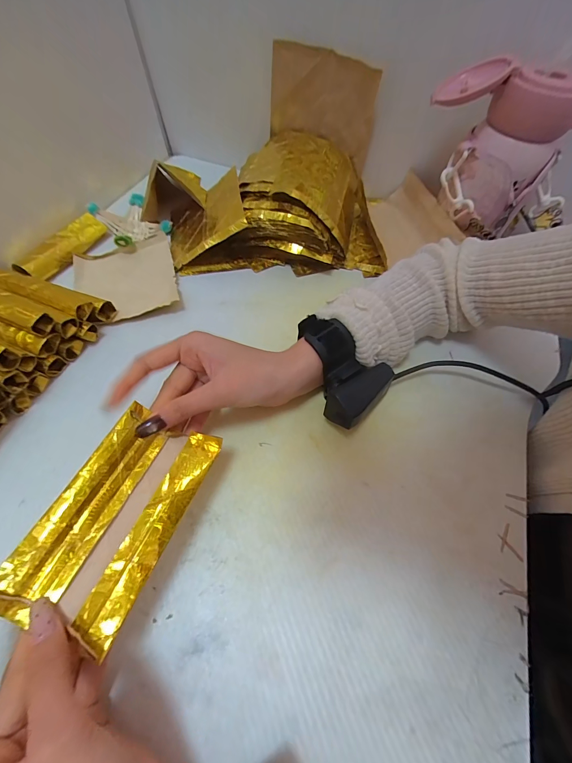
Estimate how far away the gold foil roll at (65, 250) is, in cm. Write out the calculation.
Opposite edges: (26, 274), (100, 221)
True span ≈ 11.2 cm
Span in pixels = √((100 − 26)² + (274 − 221)²) = 91 px
Focal length ≈ 320 px
Depth = focal length × true span ÷ span in pixels = 320 × 11.2 ÷ 91 = 39.4 cm
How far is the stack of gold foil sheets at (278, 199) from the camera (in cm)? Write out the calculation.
Opposite edges: (179, 268), (386, 268)
True span ≈ 27.3 cm
Span in pixels = 386 − 179 = 207 px
Depth = focal length × true span ÷ span in pixels = 320 × 27.3 ÷ 207 = 42.2 cm
